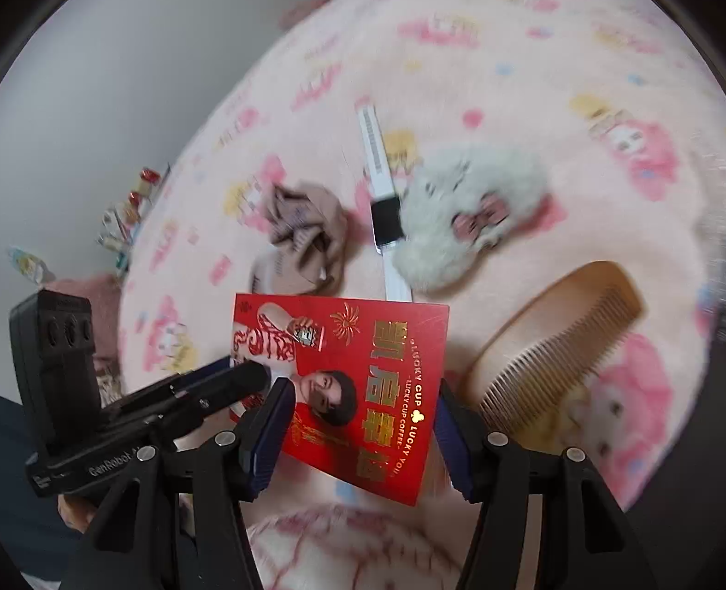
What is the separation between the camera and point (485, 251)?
0.152 metres

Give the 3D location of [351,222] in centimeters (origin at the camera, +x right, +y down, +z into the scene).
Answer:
(-0.9, -5.3, 20.3)

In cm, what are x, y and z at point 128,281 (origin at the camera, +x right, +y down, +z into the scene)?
(-43.8, -3.2, 39.9)

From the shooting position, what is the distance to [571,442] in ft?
0.322

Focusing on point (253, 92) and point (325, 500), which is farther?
point (253, 92)

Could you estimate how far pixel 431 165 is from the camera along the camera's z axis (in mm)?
145

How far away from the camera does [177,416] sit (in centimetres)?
10.0

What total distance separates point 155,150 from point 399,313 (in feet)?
6.005

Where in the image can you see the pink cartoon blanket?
(524,62)

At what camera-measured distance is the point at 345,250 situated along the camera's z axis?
0.198m

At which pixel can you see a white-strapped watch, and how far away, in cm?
(386, 215), 19.0 cm

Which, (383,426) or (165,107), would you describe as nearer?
(383,426)

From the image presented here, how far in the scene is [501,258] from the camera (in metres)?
0.146

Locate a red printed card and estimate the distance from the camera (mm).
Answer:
[386, 362], 110 mm

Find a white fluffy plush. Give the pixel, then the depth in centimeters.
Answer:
(469, 210), 13.3 centimeters

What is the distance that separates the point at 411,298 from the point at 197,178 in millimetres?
407

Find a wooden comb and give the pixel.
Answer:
[556,334]

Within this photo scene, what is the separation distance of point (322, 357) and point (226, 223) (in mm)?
233

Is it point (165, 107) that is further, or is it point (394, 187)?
point (165, 107)

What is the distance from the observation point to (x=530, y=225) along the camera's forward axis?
0.458 feet

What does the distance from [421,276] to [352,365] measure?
0.062 m

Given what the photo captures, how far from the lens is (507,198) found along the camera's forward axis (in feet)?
0.420

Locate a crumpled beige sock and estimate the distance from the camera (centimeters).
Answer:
(307, 233), 17.9 centimeters
